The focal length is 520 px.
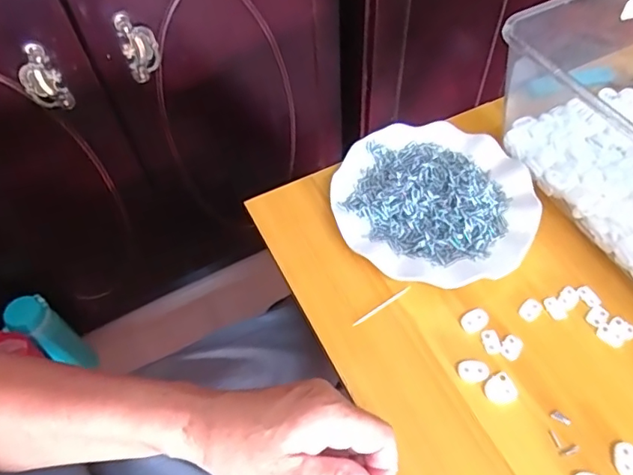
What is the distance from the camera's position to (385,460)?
0.324m

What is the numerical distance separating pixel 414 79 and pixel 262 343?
559 mm

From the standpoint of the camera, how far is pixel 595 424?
37.9cm

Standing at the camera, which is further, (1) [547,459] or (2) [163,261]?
(2) [163,261]

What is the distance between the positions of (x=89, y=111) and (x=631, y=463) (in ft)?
2.156

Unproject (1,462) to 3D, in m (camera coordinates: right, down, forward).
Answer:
(-0.207, 0.148, 0.342)

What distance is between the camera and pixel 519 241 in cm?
45.2

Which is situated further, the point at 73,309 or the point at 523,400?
the point at 73,309

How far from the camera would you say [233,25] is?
0.651 m

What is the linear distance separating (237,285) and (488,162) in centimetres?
63.9

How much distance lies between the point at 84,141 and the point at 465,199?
1.605 feet

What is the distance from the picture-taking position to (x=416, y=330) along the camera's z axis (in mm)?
427

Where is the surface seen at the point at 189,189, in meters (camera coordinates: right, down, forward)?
(-0.202, -0.075, 0.821)

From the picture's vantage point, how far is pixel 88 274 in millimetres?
853

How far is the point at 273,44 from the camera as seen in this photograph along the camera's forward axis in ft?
2.262

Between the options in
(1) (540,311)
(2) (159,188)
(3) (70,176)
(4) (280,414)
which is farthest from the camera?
(2) (159,188)

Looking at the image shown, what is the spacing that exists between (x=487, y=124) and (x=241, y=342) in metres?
0.349

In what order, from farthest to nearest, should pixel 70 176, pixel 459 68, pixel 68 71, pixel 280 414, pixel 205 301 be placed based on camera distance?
1. pixel 205 301
2. pixel 459 68
3. pixel 70 176
4. pixel 68 71
5. pixel 280 414

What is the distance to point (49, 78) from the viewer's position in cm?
58.4

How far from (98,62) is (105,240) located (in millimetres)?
309

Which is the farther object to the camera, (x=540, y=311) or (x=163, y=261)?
(x=163, y=261)

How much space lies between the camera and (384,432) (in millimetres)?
323

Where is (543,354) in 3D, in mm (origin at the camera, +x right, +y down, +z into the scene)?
(180, 93, 412)
